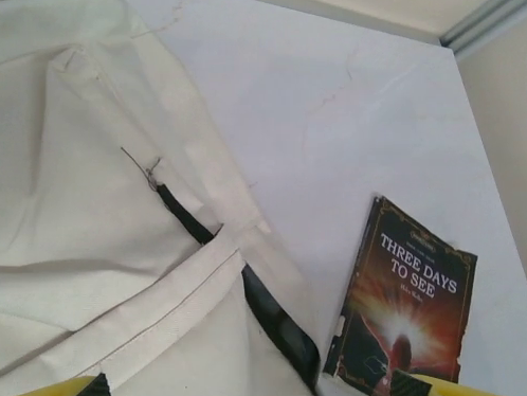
Input: If the image were wrongly displayed as its mirror image, which way would one look from the dark strip at pixel (278, 333) to find the thin black-covered book at pixel (404, 301), right or left?
Output: left
Input: Which way should I push the thin black-covered book at pixel (404, 301) to get it farther from the dark strip at pixel (278, 333): right or left, from the camera's view?
Output: right
Input: If you ran np.fliplr on the photo, which side would the soft cream-white fabric backpack at pixel (41, 199) appear on, right or left?
Output: right
